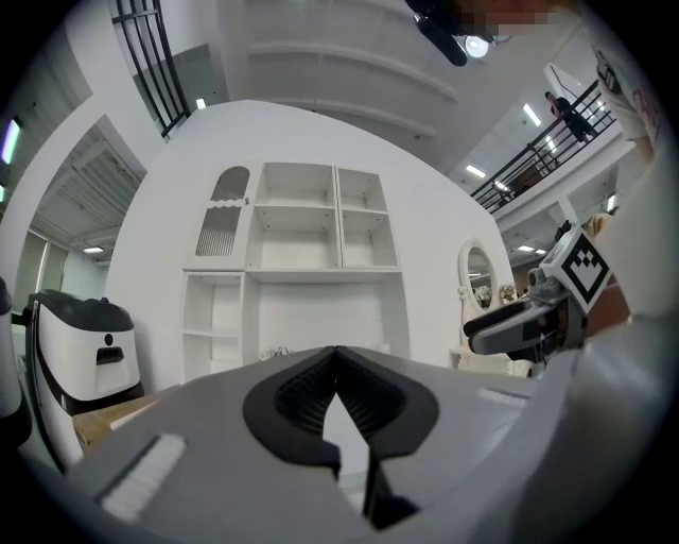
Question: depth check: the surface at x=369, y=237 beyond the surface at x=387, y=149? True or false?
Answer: false

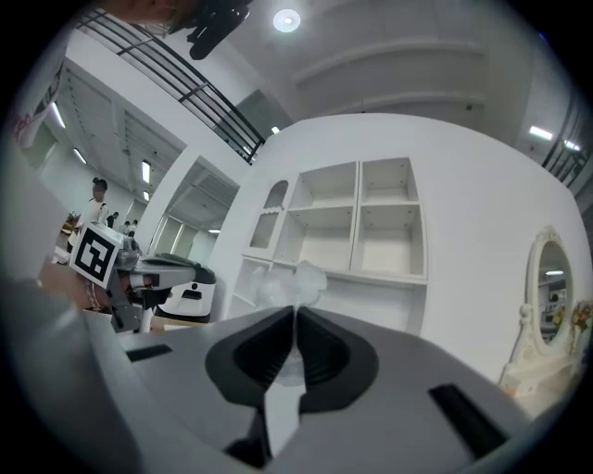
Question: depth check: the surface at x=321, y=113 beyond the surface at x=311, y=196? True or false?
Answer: true

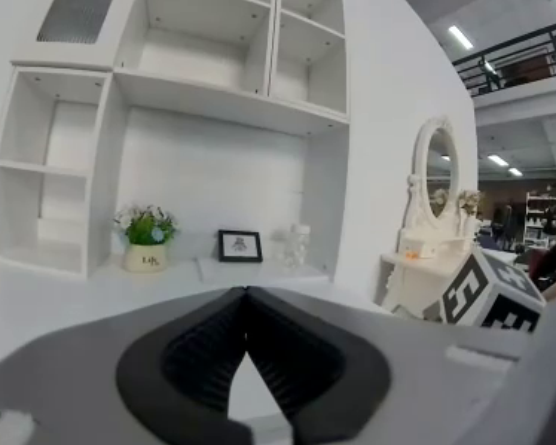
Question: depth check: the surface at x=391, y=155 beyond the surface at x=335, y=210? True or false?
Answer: true

